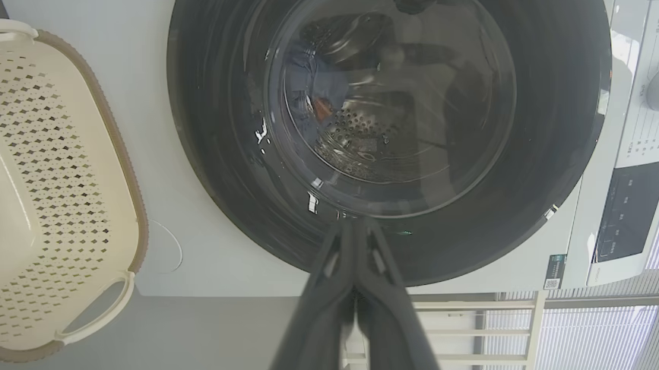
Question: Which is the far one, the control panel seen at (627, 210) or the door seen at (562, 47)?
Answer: control panel

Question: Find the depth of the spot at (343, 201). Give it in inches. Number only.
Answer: 19.0

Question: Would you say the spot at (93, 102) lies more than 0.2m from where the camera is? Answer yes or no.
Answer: yes

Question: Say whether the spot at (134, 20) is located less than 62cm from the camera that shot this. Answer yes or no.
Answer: yes

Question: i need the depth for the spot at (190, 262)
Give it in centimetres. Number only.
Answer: 55.5

